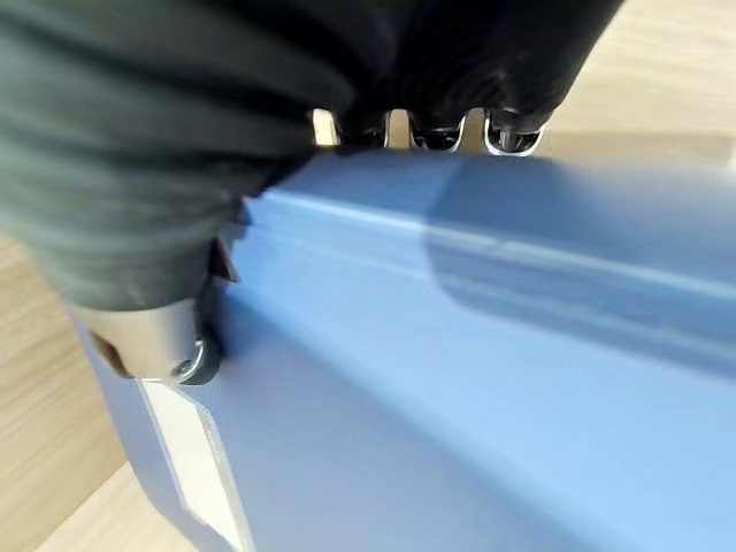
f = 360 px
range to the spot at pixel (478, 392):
6 cm
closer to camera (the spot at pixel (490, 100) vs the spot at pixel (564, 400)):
the spot at pixel (564, 400)
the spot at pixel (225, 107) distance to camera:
6 cm
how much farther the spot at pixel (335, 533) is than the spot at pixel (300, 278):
4 cm
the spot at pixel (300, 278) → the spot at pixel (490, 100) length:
6 cm
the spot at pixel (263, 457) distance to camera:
12 cm
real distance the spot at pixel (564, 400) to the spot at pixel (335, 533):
9 cm
